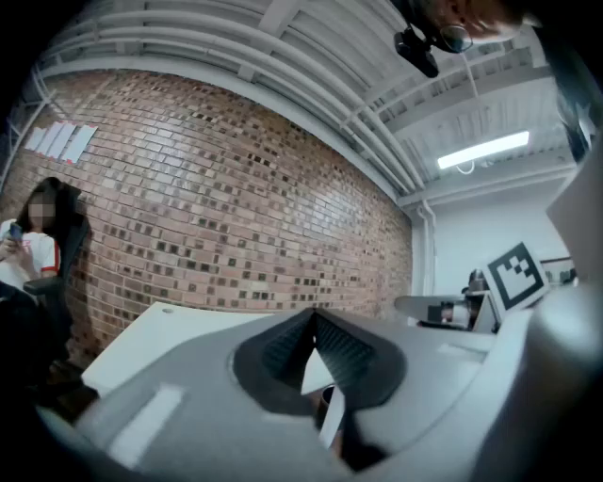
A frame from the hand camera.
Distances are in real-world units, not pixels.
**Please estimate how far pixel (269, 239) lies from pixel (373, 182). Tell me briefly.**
Straight line: 5.3 feet.

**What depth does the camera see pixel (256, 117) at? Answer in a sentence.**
The camera is 2.9 feet from pixel (256, 117).

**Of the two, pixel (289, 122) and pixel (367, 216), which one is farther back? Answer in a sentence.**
Pixel (367, 216) is further away.

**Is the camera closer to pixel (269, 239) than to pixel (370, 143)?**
yes

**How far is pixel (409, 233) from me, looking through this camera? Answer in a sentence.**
It's 7.7 feet away.

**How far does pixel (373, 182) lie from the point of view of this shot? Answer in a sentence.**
That's 5.6 feet.

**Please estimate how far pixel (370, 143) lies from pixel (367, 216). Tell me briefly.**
~2.9 feet

